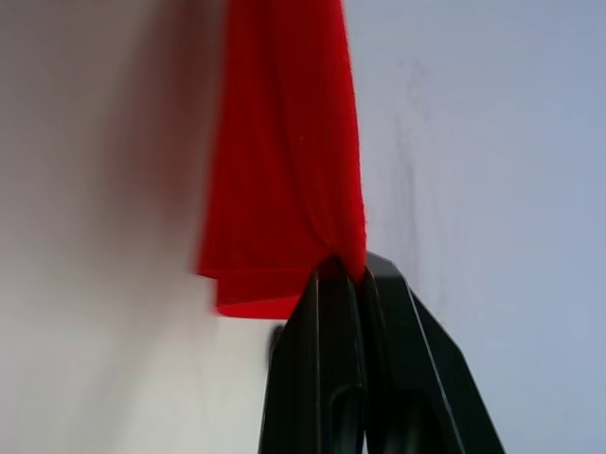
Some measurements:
Question: How far is the point at [347, 182] away from the point at [364, 304] in inches? Just the number.
Answer: 1.1

Question: I'd like to know which is nearer the camera: the point at [347, 336] or the point at [347, 182].
Answer: point at [347, 336]

Question: Determine the distance from the point at [358, 195] to the point at [347, 336]. (in inches) Just the number.
Answer: 1.3

